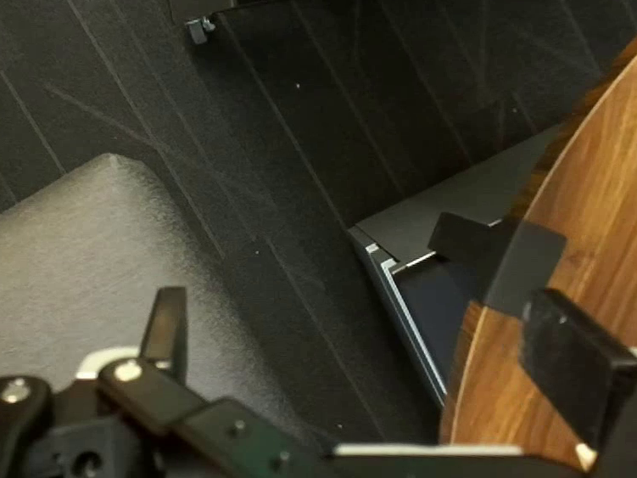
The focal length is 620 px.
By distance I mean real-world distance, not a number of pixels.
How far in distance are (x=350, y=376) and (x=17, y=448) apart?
4.611ft

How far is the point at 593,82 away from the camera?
55.41 inches

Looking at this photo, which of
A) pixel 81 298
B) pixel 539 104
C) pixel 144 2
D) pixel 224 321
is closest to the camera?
pixel 81 298

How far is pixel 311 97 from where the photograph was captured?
4.486 feet

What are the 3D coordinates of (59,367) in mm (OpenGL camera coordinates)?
(-426, -212, -979)

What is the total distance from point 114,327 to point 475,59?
93.7cm

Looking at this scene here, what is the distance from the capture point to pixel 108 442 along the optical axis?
109 mm

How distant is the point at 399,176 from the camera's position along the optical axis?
55.21 inches

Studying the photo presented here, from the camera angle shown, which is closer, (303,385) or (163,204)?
(163,204)

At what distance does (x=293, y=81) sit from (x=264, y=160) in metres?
0.181

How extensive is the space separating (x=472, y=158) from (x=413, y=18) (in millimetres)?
325

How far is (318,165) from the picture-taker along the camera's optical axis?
1.386 m

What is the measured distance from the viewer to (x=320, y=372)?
1.451 metres

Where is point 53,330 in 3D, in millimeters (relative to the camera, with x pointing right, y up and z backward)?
(-435, -151, -975)

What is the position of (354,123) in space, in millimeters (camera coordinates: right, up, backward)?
(74, 252, -1381)

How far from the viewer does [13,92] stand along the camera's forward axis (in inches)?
51.87

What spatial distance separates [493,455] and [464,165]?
135.3cm

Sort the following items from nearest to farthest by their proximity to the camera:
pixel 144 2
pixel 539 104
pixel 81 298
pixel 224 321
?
pixel 81 298, pixel 224 321, pixel 144 2, pixel 539 104

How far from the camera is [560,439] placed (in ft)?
1.217

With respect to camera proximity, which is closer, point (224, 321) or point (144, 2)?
point (224, 321)

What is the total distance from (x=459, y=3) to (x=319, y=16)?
29.4 cm

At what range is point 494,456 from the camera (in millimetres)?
100
